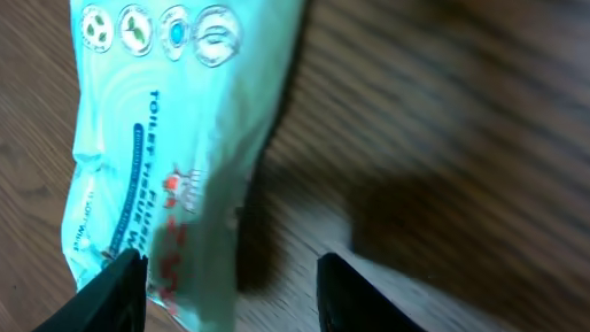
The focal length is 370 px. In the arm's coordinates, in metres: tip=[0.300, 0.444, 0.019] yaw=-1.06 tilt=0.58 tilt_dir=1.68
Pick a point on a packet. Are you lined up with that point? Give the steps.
Packet: pixel (178, 125)
Spot straight below the gripper: (283, 231)
Gap right in the picture ≈ -0.018 m
Gap up in the picture ≈ 0.037 m
Picture right, in the arm's axes = (cos(yaw), sin(yaw)) = (cos(-1.06), sin(-1.06)) = (0.489, -0.872)
Picture up, in the arm's axes = (-sin(yaw), cos(yaw)) = (0.872, 0.489)
Move = gap right × picture right + gap up × picture up = -0.018 × (0.489, -0.872) + 0.037 × (0.872, 0.489) = (0.023, 0.034) m
Goal = tip + move = (0.300, 0.444) + (0.023, 0.034) = (0.323, 0.478) m
Distance to move = √(0.023² + 0.034²) = 0.041 m
Lined up (within 0.02 m)? 0.041 ≥ 0.02, so no
